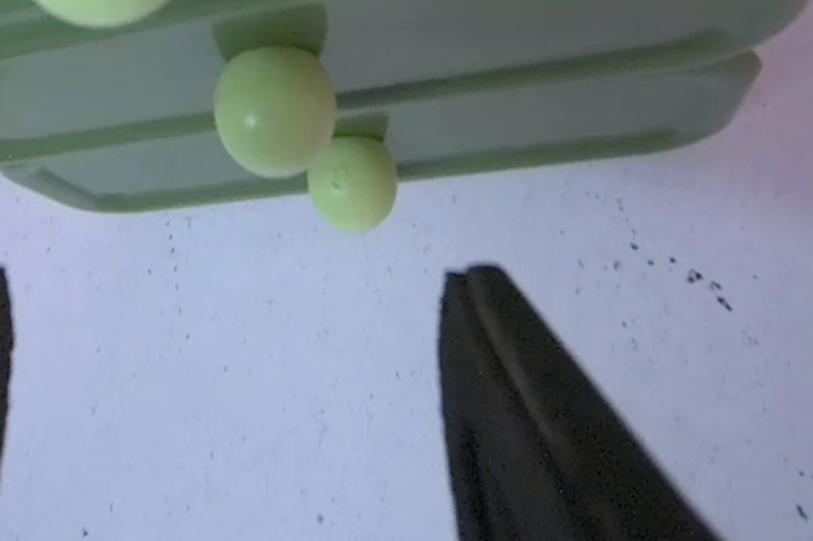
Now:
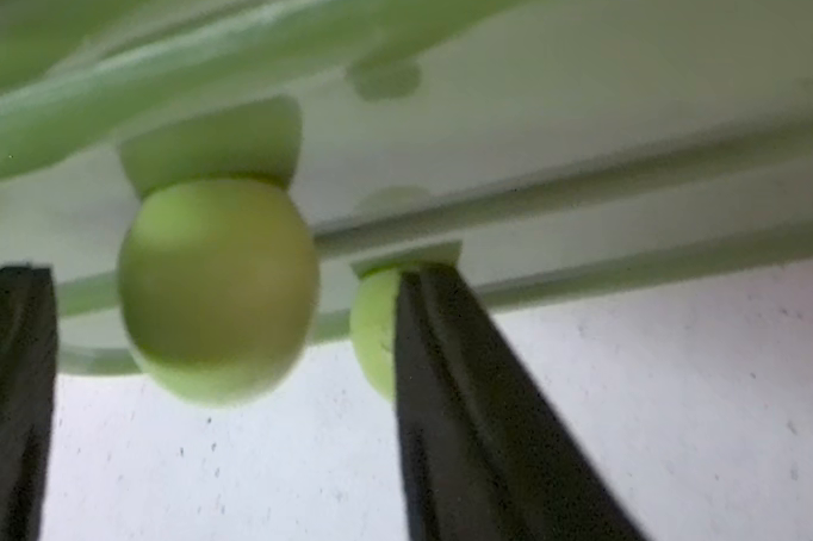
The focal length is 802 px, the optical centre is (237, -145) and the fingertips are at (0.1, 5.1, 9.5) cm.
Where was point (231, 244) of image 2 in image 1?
[290, 106]
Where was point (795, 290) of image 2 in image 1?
[595, 179]
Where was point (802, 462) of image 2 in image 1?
[584, 285]
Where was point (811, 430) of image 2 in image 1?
[592, 266]
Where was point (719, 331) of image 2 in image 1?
[544, 204]
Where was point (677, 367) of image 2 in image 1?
[513, 225]
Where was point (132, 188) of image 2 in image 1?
[219, 49]
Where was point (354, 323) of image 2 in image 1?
[313, 183]
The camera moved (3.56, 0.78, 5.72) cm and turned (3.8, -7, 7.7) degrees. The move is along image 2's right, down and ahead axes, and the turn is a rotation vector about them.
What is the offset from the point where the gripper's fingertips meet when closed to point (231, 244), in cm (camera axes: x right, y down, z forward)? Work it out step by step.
Match in image 1: (290, 106)
Lens distortion: small
Without the rotation = (290, 106) rotated by (-3.8, 7, -7.7) degrees = (430, 154)
Shift in x = 430 - 231 = 199 px
Pixels from centre = 430 - 237 = 193 px
Depth = (focal length * move right - pixels from centre * move ahead) / shift = (802 * 3.56 - 193 * 5.72) / 199 = (2855.12 - 1103.96) / 199 = 1751.16 / 199 = 8.8 cm
Right of the camera: about -0.1 cm
Down from the camera: about 4.0 cm
From the fingertips = (right, down, depth) - fingertips = (-0.1, 4.0, 8.8) - (0.1, 5.1, 9.5) = (-0.2, -1.1, -0.7) cm
Would the fingertips close on that exact spot? maybe
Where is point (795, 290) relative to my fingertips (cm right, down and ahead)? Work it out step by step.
Match in image 1: (595, 179)
Lens distortion: small
Without the rotation = (595, 179) rotated by (-3.8, 7, -7.7) degrees = (782, 204)
Shift in y = 204 - 290 = -86 px
Pixels from centre = 204 - (-145) = 349 px
Depth = (focal length * move down - pixels from centre * move ahead) / shift = (802 * 0.78 - 349 * 5.72) / (-86) = (625.56 - 1996.28) / (-86) = -1370.72 / (-86) = 15.9 cm
Right of the camera: about 11.1 cm
Down from the camera: about 8.1 cm
From the fingertips = (right, down, depth) - fingertips = (11.1, 8.1, 15.9) - (0.1, 5.1, 9.5) = (11.0, 3.0, 6.4) cm
Would the fingertips close on that exact spot? no
